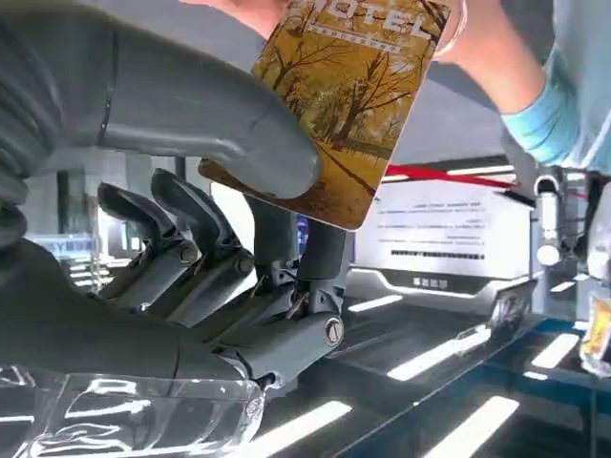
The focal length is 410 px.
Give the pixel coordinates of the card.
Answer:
(347, 91)

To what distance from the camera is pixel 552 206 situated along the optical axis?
5.404ft

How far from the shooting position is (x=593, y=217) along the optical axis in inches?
60.33

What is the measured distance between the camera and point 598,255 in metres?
1.511

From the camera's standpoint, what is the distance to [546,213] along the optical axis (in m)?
1.664
